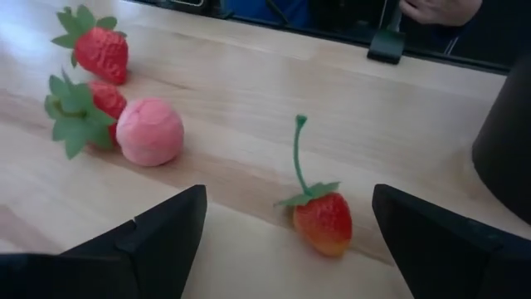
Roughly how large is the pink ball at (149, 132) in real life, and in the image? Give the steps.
True size ≈ 3.3 cm
Edge pixels: (149, 98), (149, 166)
Size in the image = 166 − 98 = 68 px
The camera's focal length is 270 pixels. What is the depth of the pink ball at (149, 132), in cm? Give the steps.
Depth = focal length × true size / size in the image = 270 × 3.3 / 68 = 13.1 cm
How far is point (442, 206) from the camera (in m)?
0.13
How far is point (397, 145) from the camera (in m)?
0.16
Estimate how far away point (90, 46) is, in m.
0.17
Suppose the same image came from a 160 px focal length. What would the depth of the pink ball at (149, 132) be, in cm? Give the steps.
Depth = focal length × true size / size in the image = 160 × 3.3 / 68 = 7.8 cm
